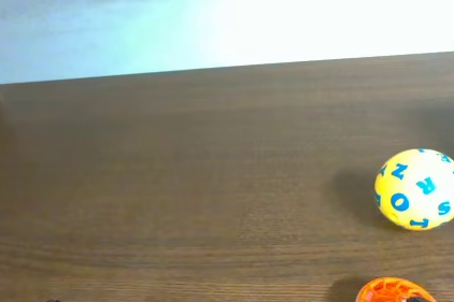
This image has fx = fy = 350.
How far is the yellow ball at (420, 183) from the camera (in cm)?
26.9
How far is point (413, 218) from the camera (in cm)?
26.6
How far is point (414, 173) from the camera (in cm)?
25.6
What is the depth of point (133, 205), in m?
0.35
